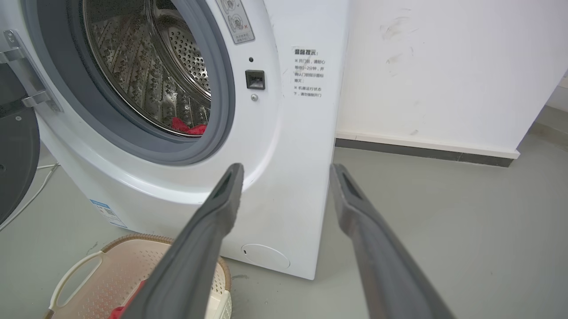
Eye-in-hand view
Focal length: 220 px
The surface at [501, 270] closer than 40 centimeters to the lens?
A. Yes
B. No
B

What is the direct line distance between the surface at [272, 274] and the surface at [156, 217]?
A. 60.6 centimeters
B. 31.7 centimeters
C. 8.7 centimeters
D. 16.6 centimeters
B

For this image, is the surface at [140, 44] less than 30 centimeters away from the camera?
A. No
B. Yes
A

